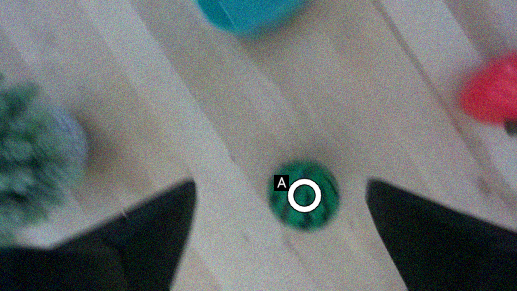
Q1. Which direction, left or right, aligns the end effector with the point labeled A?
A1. right

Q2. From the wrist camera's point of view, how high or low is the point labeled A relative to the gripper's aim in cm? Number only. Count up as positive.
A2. -4.6

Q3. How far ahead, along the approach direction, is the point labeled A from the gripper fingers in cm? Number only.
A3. 7.7

